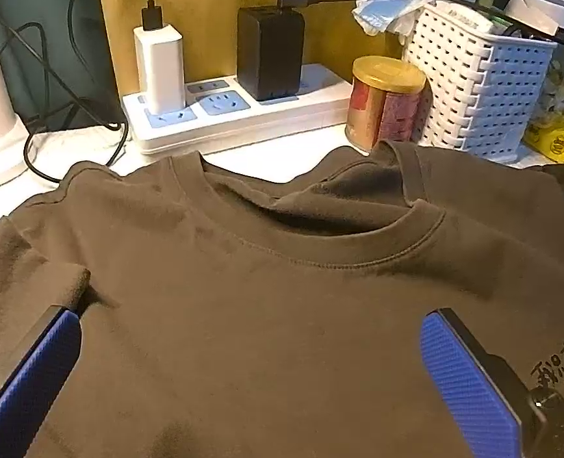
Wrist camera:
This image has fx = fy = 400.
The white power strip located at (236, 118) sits 0.276 m from the camera.
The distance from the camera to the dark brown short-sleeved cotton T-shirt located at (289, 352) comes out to 0.177 m.
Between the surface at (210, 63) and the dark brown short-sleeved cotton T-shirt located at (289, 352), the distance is 0.234 m.
